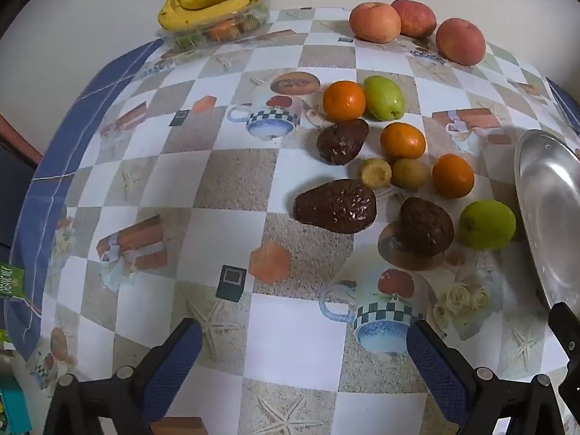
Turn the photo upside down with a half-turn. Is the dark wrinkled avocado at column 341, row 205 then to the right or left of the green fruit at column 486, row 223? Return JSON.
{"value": "right"}
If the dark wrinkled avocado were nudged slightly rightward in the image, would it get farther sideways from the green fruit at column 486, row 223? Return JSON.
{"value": "no"}
